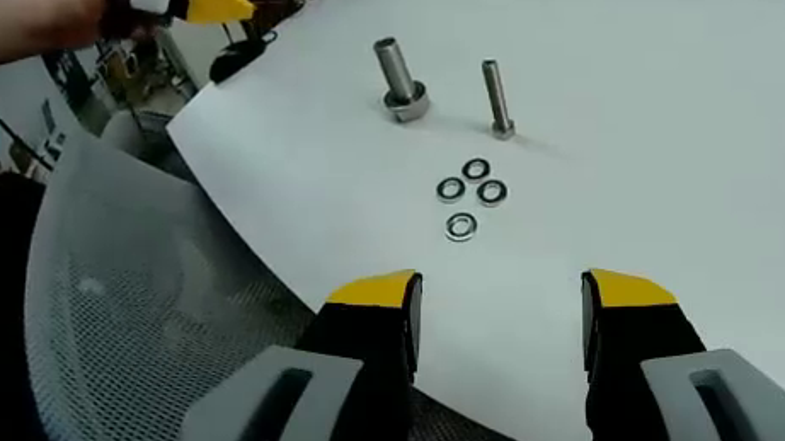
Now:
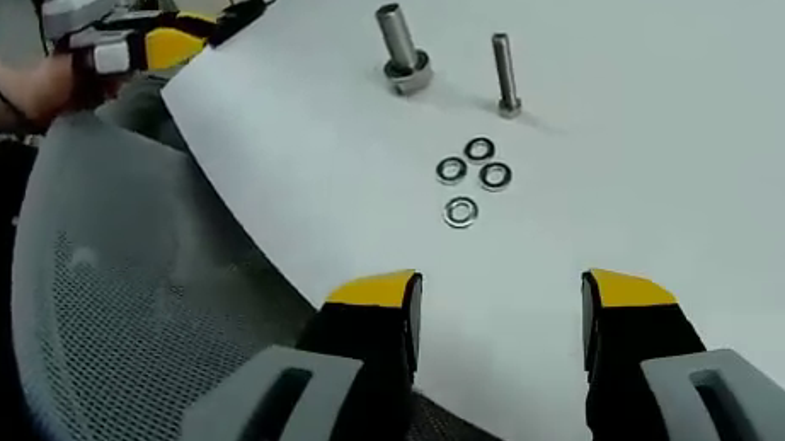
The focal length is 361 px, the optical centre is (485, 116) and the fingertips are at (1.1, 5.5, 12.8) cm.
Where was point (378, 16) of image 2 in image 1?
[376, 49]
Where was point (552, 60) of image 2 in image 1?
[541, 83]
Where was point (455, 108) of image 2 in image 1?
[452, 132]
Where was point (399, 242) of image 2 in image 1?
[402, 255]
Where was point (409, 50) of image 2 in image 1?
[406, 81]
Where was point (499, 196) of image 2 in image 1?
[497, 211]
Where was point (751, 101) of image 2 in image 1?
[734, 106]
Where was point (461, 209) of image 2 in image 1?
[461, 224]
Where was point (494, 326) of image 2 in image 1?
[494, 334]
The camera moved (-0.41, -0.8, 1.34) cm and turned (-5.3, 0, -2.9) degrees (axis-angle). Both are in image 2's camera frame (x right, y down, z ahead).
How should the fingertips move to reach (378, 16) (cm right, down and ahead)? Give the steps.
Match in image 1: (376, 49)
Lens distortion: small
Corrected for the turn = (376, 49) rotated by (5.3, 0, 2.9) degrees = (378, 8)
Parallax in y = 8 - 16 = -8 px, too small to triangulate
Depth by eye ≈ 23.3 cm
Right of the camera ≈ -7.3 cm
Down from the camera ≈ -6.9 cm
Offset = (right, down, depth) - fingertips = (-7.3, -6.9, 23.3) - (1.1, 5.5, 12.8) = (-8.4, -12.4, 10.5) cm
Would closing now pinch that exact spot? no
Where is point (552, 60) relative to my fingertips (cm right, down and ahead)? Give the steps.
Match in image 1: (541, 83)
Lens distortion: small
Corrected for the turn = (541, 83) rotated by (5.3, 0, 2.9) degrees = (544, 52)
Parallax in x = 544 - 552 = -8 px, too small to triangulate
Depth by eye ≈ 27.2 cm
Right of the camera ≈ 5.2 cm
Down from the camera ≈ -4.3 cm
Offset = (right, down, depth) - fingertips = (5.2, -4.3, 27.2) - (1.1, 5.5, 12.8) = (4.1, -9.8, 14.4) cm
Would closing now pinch that exact spot? no
